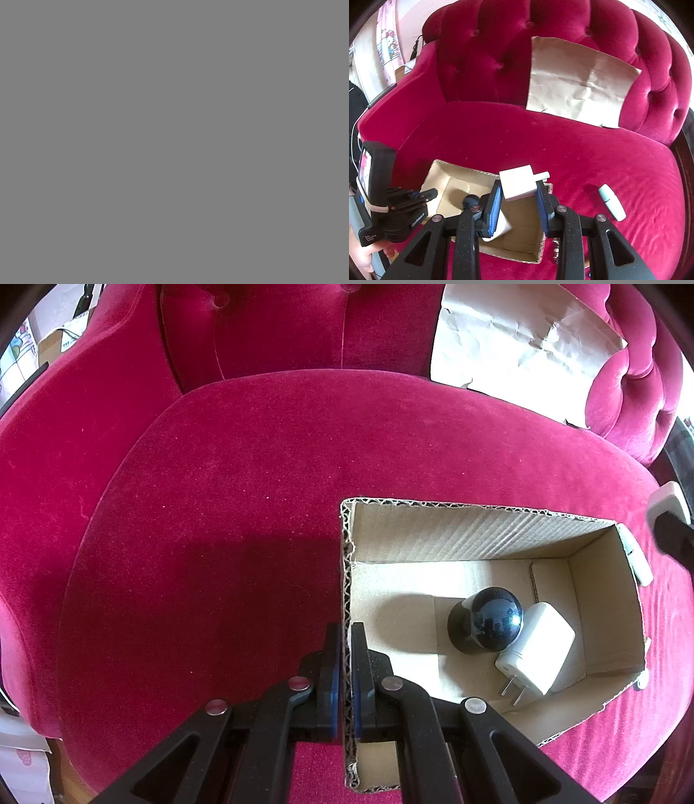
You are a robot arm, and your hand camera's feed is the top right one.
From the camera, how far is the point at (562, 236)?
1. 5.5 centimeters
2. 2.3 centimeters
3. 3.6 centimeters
1. 5.5 centimeters
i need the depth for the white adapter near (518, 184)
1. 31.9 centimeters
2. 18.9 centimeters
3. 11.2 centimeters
3. 11.2 centimeters
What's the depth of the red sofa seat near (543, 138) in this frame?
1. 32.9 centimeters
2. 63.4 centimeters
1. 32.9 centimeters
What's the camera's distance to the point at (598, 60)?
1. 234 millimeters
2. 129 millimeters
1. 234 millimeters
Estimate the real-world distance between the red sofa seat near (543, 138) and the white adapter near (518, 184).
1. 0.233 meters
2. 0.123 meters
1. 0.233 meters
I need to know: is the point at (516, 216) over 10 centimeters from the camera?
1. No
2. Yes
2. Yes
